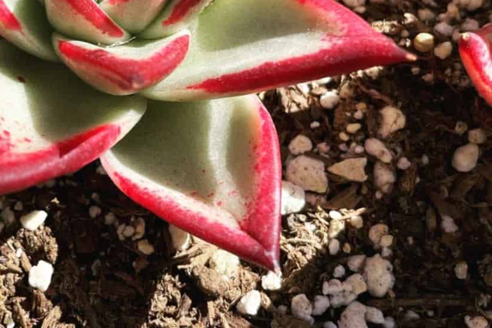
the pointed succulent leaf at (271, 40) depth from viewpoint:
0.197 m.
